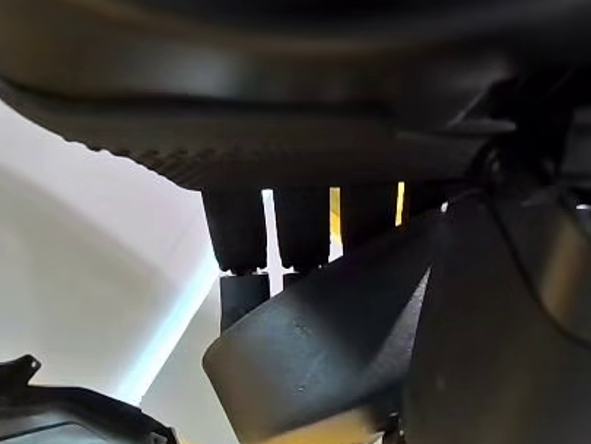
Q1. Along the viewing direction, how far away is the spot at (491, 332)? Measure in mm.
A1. 69

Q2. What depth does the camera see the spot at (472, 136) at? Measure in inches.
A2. 2.6

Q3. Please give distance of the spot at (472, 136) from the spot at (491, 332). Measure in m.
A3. 0.032

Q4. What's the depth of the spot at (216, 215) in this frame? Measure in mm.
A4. 120

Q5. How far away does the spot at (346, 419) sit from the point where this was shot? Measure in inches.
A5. 4.0

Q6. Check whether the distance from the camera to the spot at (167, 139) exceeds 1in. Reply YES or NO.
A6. YES.

